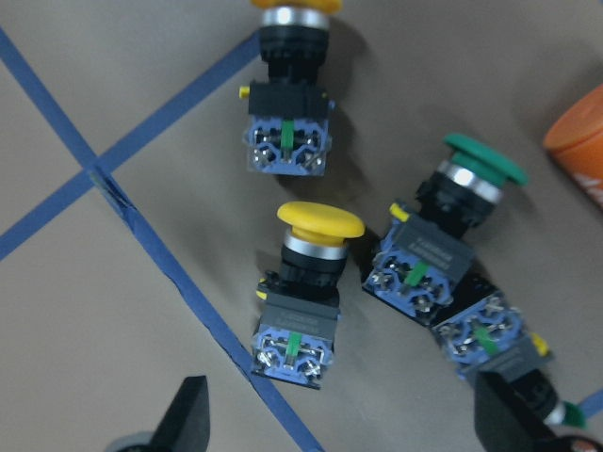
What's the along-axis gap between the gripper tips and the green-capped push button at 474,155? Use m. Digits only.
0.022
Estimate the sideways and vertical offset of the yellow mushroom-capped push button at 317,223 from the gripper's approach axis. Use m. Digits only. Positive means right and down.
(-0.007, -0.057)
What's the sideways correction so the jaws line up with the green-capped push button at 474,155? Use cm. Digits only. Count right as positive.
5.5
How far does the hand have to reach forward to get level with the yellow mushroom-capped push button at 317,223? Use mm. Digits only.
24
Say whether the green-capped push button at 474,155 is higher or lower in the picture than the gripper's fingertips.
higher
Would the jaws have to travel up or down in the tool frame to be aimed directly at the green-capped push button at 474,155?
up
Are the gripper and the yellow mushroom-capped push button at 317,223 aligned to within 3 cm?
no
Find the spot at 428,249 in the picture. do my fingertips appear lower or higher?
lower
